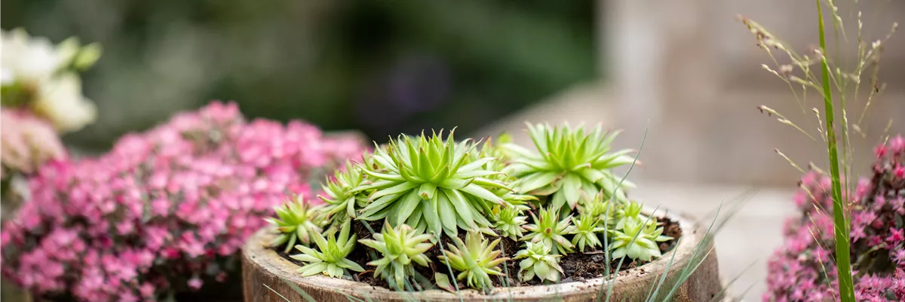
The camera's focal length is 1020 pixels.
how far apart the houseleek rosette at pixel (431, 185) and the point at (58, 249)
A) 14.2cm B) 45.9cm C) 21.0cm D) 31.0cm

D

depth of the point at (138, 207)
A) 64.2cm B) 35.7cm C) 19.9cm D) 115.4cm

A

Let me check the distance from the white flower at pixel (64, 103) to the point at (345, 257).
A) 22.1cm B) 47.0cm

B

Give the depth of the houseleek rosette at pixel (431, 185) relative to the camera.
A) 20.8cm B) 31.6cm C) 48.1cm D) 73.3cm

C

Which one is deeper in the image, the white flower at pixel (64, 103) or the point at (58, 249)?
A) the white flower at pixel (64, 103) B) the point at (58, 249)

A

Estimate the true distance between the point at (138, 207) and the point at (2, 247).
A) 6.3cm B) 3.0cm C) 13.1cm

C

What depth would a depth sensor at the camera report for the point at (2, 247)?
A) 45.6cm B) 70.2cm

B

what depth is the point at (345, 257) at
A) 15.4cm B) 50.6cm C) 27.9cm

B

